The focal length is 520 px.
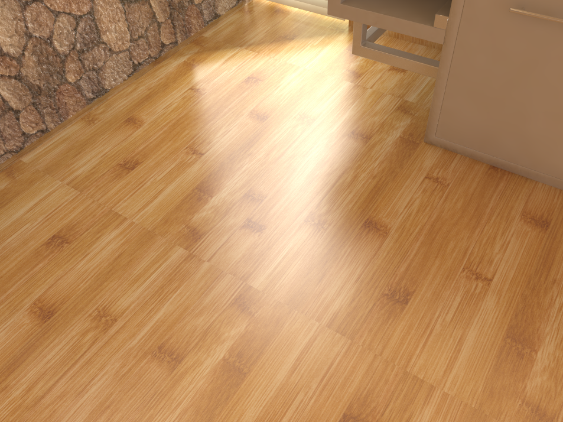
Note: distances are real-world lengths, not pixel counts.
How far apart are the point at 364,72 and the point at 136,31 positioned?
2.51ft

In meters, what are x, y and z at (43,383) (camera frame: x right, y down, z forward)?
(-0.48, 0.35, 1.04)

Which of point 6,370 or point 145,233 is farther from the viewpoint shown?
point 145,233

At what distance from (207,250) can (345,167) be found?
1.49 ft

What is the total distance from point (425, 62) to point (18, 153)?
3.85 feet

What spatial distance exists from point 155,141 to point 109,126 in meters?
0.18

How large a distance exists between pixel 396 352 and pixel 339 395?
0.15 metres

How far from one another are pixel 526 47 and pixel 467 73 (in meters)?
0.15

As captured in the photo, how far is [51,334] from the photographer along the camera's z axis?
3.68 ft

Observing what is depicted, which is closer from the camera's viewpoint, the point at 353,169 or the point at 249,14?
the point at 353,169

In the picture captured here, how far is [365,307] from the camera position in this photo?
1137 millimetres

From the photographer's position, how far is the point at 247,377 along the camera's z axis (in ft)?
3.40

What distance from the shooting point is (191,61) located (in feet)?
6.12

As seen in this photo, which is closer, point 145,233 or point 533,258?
point 533,258

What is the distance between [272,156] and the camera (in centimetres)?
149

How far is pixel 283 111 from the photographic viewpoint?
164 centimetres

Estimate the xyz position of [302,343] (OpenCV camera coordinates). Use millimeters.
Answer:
(43, 274, 1082)

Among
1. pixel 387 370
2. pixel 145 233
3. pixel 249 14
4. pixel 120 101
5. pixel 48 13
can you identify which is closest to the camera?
pixel 387 370

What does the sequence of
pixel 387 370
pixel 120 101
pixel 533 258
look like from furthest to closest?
pixel 120 101, pixel 533 258, pixel 387 370

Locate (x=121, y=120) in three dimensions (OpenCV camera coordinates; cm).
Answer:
(-50, -28, 164)

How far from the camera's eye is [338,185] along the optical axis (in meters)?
1.40

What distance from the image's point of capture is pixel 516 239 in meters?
1.25

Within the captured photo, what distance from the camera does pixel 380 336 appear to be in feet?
3.57
